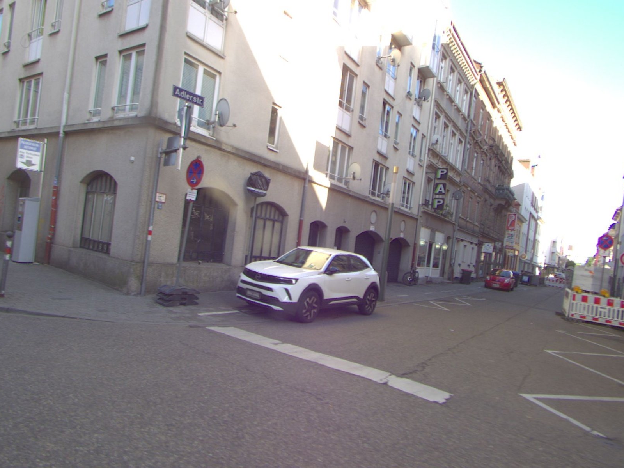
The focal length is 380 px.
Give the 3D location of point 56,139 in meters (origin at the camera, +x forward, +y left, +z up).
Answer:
(10.47, 6.91, 2.45)

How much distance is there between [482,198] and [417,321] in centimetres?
2564

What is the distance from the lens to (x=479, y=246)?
1363 inches

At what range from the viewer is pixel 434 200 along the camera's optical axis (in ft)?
69.5

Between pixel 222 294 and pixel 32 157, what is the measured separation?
604cm

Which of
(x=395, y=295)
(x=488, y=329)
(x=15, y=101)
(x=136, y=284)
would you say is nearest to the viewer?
(x=136, y=284)

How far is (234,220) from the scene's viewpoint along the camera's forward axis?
1045 centimetres

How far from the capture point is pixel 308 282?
26.0 feet

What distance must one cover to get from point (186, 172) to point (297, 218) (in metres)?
4.45

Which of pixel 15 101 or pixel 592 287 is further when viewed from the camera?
pixel 592 287

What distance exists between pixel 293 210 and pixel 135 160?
515cm

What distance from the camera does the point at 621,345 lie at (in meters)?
10.9

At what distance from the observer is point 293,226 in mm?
12452

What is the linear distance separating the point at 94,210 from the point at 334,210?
7852mm

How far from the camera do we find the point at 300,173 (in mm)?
12278

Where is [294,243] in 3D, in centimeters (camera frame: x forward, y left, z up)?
(1249, 58, -29)

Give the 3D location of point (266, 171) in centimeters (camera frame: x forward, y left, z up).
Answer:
(1117, 132, 174)

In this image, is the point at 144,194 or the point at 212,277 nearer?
the point at 144,194

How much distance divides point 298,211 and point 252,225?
75.9 inches

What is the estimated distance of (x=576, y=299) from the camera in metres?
15.0

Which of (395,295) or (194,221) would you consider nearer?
(194,221)

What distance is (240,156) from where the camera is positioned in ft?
33.5

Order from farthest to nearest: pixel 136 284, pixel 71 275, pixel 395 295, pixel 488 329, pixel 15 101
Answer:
1. pixel 395 295
2. pixel 15 101
3. pixel 488 329
4. pixel 71 275
5. pixel 136 284
